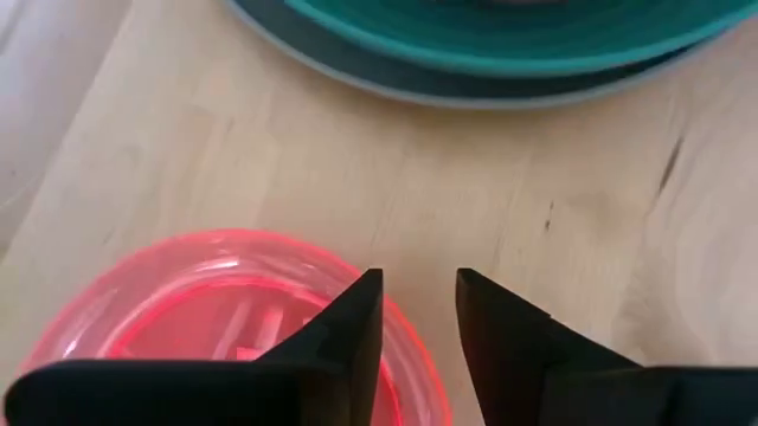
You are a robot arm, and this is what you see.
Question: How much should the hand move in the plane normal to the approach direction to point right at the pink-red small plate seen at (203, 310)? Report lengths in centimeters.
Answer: 8.1 cm left / 3.0 cm down

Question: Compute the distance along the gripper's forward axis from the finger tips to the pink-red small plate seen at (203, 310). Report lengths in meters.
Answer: 0.031 m

